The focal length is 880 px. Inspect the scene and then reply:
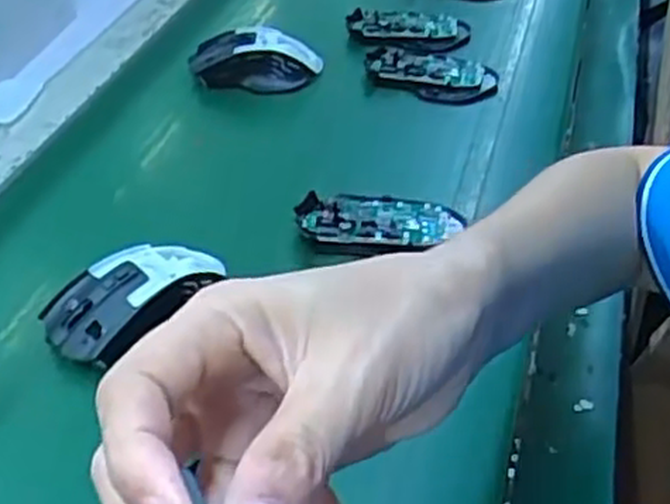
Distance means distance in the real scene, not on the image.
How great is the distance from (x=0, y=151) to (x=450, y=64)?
378 millimetres

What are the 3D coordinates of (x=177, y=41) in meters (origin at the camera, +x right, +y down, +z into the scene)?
(-0.148, -0.197, 0.821)

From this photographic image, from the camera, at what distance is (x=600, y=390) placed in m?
0.50

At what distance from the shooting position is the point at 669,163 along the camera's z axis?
39.6 centimetres

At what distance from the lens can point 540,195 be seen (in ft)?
1.22

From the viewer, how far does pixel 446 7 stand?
0.86 m

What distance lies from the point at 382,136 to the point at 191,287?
0.908 feet

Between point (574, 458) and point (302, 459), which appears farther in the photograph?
point (574, 458)

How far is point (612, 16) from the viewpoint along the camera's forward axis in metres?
0.86

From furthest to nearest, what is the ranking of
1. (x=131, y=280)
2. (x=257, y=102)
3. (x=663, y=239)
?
1. (x=257, y=102)
2. (x=131, y=280)
3. (x=663, y=239)

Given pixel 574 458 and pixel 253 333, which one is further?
pixel 574 458

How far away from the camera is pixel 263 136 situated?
0.74 meters

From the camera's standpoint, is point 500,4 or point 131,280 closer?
point 131,280

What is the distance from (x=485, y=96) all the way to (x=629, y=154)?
330 mm

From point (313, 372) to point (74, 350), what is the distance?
32.2cm

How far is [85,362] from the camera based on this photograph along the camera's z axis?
0.51 meters

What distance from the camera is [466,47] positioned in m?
0.80

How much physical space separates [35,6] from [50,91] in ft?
0.31

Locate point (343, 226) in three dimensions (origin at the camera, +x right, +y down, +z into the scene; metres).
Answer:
(0.006, -0.017, 0.593)

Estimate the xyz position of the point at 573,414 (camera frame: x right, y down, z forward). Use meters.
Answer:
(0.131, 0.089, 0.488)

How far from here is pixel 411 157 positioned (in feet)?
2.44

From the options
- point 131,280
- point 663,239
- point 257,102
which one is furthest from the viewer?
point 257,102

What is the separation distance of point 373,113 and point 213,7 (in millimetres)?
250
